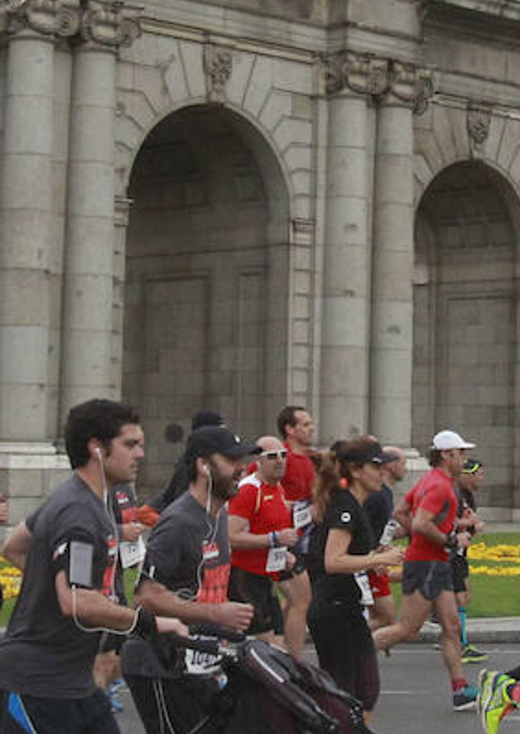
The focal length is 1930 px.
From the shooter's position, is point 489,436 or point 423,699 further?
point 489,436

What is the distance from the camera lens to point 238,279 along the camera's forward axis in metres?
31.4

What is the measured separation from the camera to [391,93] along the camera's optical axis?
101 ft

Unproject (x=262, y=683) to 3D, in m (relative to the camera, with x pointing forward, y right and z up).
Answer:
(7.09, 0.01, -1.14)

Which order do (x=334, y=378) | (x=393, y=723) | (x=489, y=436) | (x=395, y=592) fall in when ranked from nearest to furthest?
(x=393, y=723) < (x=395, y=592) < (x=334, y=378) < (x=489, y=436)

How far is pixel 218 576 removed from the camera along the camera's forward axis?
8737mm

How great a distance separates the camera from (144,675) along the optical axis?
7703 millimetres

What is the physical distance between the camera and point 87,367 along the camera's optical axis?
88.9ft

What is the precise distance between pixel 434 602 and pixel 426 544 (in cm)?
42

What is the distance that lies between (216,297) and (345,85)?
4165 millimetres

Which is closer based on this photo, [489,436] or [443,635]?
[443,635]

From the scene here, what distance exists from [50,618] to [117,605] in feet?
0.90

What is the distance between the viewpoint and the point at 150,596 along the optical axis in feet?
26.4

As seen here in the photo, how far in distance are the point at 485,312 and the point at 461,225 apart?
1739mm

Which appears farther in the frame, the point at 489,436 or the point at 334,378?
the point at 489,436

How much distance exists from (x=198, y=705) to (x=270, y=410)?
75.5 ft

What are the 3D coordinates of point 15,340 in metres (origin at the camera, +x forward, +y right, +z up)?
(26.34, -3.31, 0.37)

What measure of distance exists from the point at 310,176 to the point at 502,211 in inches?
251

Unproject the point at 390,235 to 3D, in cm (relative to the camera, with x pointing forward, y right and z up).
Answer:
(3091, 208, 211)

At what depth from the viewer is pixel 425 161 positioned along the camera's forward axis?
110 feet

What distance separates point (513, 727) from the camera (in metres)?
13.1

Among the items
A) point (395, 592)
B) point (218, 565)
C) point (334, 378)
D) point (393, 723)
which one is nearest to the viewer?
point (218, 565)

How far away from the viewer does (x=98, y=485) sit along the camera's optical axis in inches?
293
